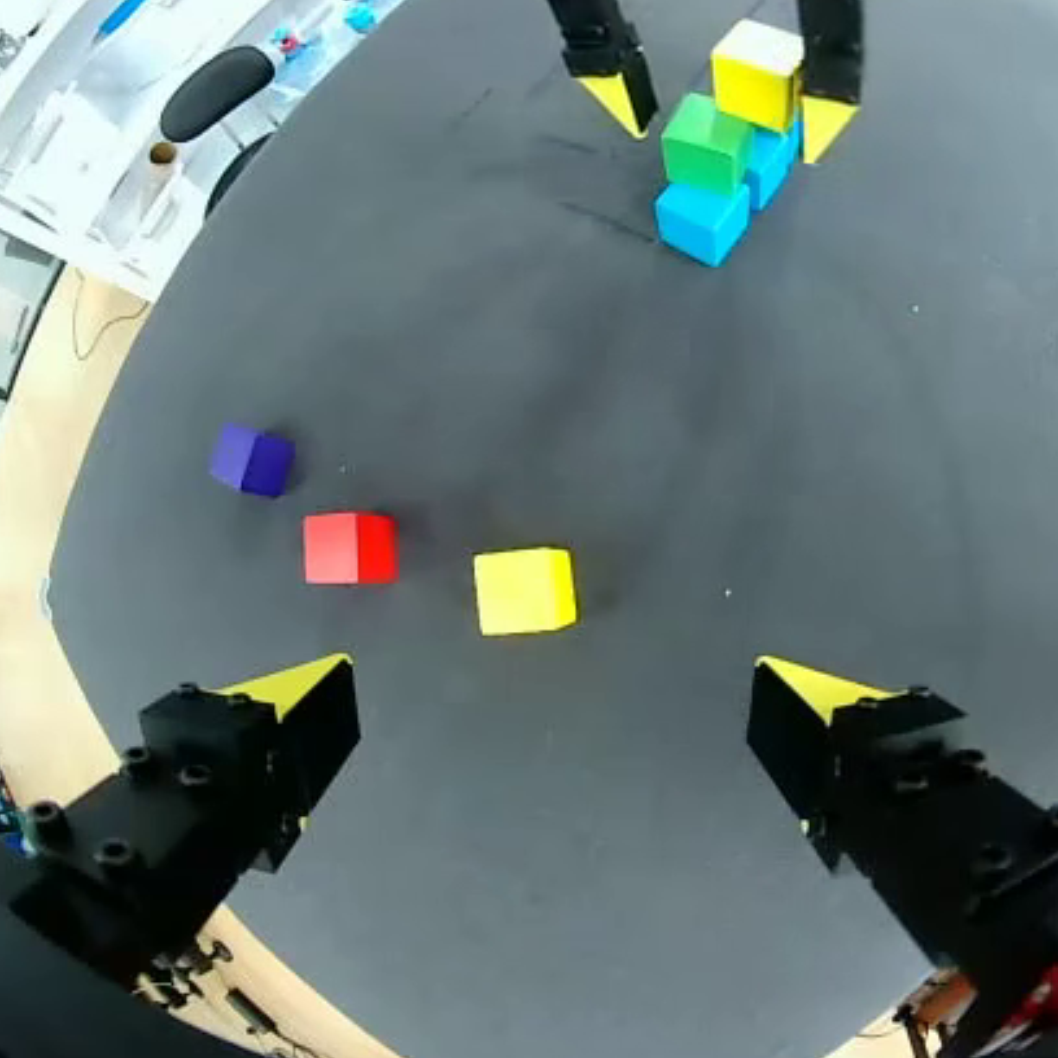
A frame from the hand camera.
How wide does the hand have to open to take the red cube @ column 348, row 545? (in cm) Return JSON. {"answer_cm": 2.9}
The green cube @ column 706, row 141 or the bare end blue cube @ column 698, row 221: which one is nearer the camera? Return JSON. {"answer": "green cube"}
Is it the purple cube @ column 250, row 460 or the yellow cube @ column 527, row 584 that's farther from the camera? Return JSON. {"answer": "purple cube"}
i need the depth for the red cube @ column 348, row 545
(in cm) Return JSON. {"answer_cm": 21.8}
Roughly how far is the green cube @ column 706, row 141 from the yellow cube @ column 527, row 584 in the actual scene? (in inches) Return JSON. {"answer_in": 7.1}
